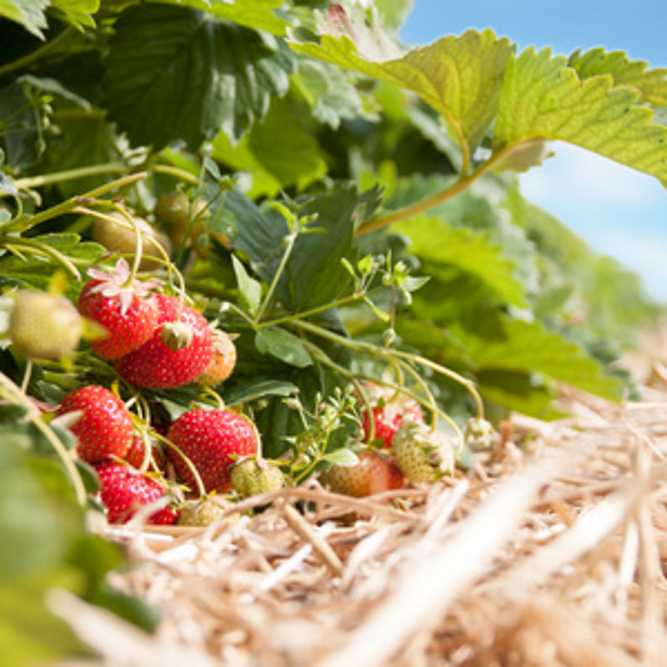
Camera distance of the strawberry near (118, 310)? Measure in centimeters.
Looks like 50.5 cm.
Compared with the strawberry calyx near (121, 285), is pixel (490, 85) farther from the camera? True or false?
true
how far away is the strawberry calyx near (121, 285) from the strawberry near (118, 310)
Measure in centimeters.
Roughly 0.9 cm.
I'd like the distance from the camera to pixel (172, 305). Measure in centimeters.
Depth: 53.3 cm.
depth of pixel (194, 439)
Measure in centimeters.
Roughly 54.4 cm.
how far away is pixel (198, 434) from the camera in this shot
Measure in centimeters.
I'd estimate 54.3 cm.
